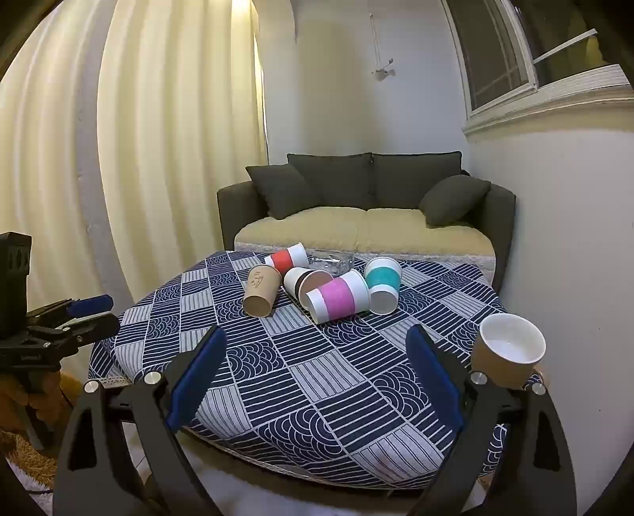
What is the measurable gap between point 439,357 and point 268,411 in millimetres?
225

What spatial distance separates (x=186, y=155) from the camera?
106.3 centimetres

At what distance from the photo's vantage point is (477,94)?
856 millimetres

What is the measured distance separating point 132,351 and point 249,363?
225mm

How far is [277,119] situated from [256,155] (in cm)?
31.2

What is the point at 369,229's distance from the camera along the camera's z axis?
1.01 m

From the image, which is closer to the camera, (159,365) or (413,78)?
(159,365)

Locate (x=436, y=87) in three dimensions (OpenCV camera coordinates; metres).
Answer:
(0.772, -1.104, 1.078)

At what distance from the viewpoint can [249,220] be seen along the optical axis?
3.874 feet

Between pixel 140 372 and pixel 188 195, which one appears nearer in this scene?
pixel 140 372

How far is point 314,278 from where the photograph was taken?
0.41 metres

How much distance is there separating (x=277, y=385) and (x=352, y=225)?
883 millimetres

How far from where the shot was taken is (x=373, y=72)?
1.17m

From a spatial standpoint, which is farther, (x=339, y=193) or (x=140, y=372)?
(x=339, y=193)

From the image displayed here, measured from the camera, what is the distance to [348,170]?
1341 millimetres

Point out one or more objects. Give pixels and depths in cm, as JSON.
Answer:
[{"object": "plain brown cup", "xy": [260, 291], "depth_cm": 40.4}, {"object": "teal-banded cup", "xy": [382, 284], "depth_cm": 38.7}, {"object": "pink-banded cup", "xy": [337, 296], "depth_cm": 37.2}, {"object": "brown ceramic mug", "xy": [508, 349], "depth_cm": 22.6}, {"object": "red-banded cup", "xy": [285, 258], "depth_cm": 53.1}, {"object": "black-banded cup", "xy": [307, 280], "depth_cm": 40.1}]

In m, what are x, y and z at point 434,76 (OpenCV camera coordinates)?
(0.764, -1.178, 1.049)

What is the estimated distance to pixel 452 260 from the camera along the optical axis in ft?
2.67
